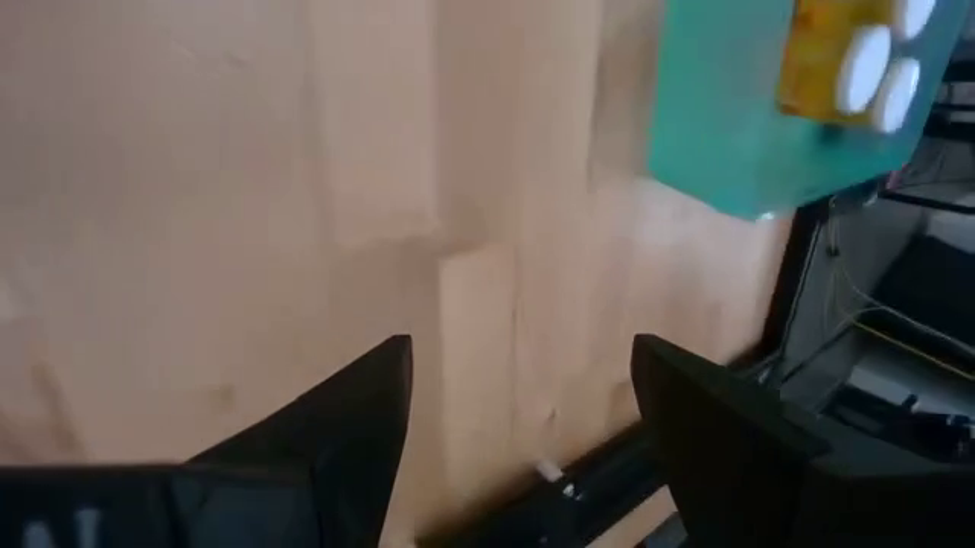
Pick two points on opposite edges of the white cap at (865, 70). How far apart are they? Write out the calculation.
True size ≈ 2.3 cm
Opposite edges: (843, 63), (882, 76)
Size in pixels = sqrt((882 - 843)^2 + (76 - 63)^2) = 41 px
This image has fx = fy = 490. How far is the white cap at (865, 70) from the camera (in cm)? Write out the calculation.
Depth = focal length * true size / size in pixels = 490 * 2.3 / 41 = 27.5 cm
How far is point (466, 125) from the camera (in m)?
0.208
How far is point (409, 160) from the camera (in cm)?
19.8
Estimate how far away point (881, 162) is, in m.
0.355
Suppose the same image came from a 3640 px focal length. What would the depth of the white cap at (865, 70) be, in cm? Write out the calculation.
Depth = focal length * true size / size in pixels = 3640 * 2.3 / 41 = 204.2 cm
